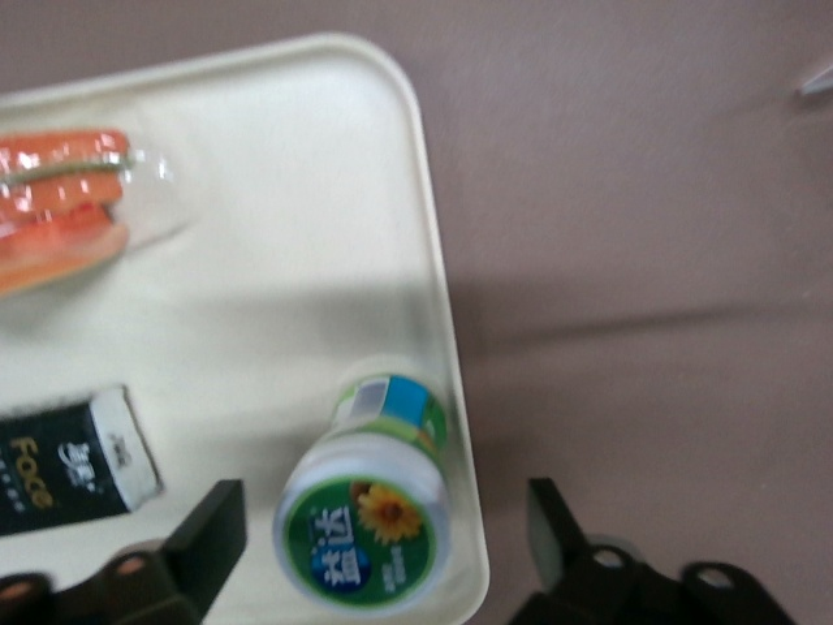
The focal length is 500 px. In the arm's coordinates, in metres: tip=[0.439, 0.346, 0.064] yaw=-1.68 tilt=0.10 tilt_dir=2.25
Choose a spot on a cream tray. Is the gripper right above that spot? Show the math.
Cream tray: pixel (260, 261)
Where the gripper would land: (390, 485)
Gap right in the image ≈ -0.064 m
Gap up in the image ≈ 0.063 m
Image right, in the arm's axes = (cos(yaw), sin(yaw)) = (cos(-1.68), sin(-1.68)) = (-0.109, -0.994)
Image up, in the arm's axes = (-sin(yaw), cos(yaw)) = (0.994, -0.109)
Move = gap right × image right + gap up × image up = -0.064 × (-0.109, -0.994) + 0.063 × (0.994, -0.109) = (0.070, 0.057) m
Goal = tip + move = (0.439, 0.346) + (0.070, 0.057) = (0.509, 0.403) m
Distance to move = √(0.070² + 0.057²) = 0.090 m
Lined up (within 0.02 m)? 0.090 ≥ 0.02, so no
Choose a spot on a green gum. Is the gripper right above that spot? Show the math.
Green gum: pixel (370, 514)
Where the gripper would land: (390, 485)
Gap right in the image ≈ -0.005 m
Gap up in the image ≈ -0.004 m
Image right, in the arm's axes = (cos(yaw), sin(yaw)) = (cos(-1.68), sin(-1.68)) = (-0.109, -0.994)
Image up, in the arm's axes = (-sin(yaw), cos(yaw)) = (0.994, -0.109)
Move = gap right × image right + gap up × image up = -0.005 × (-0.109, -0.994) + (-0.004) × (0.994, -0.109) = (-0.003, 0.005) m
Goal = tip + move = (0.439, 0.346) + (-0.003, 0.005) = (0.436, 0.351) m
Distance to move = √((-0.003)² + 0.005²) = 0.006 m
Lined up (within 0.02 m)? 0.006 < 0.02, so yes
